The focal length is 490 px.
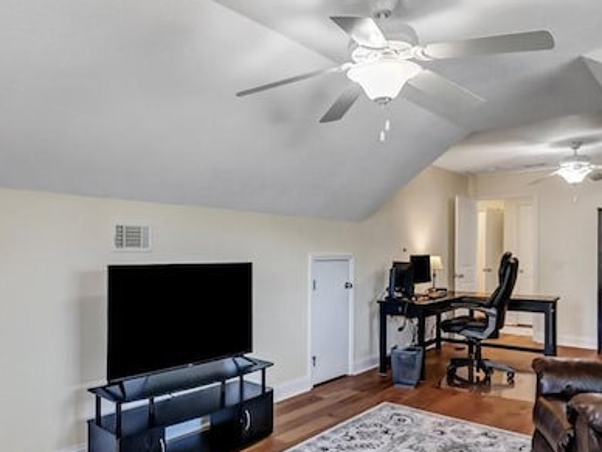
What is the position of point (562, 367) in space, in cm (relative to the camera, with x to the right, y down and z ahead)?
(155, 84, 291)

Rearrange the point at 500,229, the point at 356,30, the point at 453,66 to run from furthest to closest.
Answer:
the point at 500,229 > the point at 453,66 > the point at 356,30

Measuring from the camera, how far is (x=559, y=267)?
7019 mm

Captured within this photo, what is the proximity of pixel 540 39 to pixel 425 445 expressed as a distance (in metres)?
2.68

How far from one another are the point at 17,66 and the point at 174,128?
3.14ft

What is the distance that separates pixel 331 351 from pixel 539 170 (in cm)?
422

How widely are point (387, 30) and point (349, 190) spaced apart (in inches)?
105

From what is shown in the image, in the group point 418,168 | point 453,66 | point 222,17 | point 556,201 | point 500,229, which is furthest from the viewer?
point 500,229

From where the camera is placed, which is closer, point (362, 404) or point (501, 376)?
point (362, 404)

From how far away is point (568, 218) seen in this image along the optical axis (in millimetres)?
6984

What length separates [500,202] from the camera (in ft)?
29.1

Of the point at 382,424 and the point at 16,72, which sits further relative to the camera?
the point at 382,424

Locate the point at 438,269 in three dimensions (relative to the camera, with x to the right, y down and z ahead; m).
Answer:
(1.87, 0.61, 6.74)

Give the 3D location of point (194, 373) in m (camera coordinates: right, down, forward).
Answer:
(-0.79, 1.10, 3.55)

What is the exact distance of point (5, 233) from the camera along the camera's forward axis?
2740 mm

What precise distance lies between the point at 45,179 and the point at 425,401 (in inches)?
140

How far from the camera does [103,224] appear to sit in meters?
3.19

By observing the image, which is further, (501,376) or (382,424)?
(501,376)

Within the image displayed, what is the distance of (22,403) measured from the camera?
2744 mm

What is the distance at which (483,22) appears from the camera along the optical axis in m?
2.56

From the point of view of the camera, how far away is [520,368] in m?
5.55

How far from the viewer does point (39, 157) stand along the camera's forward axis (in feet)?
8.88

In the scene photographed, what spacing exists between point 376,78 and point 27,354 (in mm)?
2457
